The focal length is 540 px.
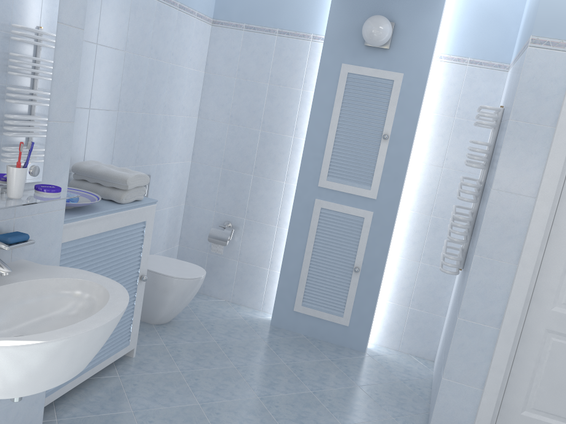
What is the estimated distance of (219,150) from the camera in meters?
4.07

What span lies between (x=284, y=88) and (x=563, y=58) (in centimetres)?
191

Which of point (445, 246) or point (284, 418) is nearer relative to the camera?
point (284, 418)

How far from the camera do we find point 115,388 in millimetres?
2770

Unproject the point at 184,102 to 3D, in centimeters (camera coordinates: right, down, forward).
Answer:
(-69, -77, 384)

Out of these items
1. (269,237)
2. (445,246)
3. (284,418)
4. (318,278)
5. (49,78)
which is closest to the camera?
(49,78)

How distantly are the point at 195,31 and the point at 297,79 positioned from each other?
77 cm

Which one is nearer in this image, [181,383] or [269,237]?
[181,383]

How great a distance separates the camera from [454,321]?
2.87 metres

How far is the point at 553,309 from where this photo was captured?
2.68 meters

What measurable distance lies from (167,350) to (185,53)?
195 centimetres

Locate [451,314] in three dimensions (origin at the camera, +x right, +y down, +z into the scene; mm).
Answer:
(1006, 613, 3230)

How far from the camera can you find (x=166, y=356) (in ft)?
10.5

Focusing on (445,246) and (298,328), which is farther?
(298,328)

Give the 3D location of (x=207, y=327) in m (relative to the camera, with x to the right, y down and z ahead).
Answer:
(-0.51, 0.78, 3.67)

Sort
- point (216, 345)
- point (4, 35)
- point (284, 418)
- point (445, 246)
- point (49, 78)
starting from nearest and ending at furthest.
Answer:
point (4, 35) → point (49, 78) → point (284, 418) → point (445, 246) → point (216, 345)

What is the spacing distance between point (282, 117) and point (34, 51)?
2265 mm

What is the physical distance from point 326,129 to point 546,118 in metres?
1.46

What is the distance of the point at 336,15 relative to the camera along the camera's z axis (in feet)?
11.4

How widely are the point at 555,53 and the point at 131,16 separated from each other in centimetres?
219

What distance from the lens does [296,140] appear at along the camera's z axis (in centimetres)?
388

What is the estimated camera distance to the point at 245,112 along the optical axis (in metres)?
3.97

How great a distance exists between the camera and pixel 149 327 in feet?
11.6
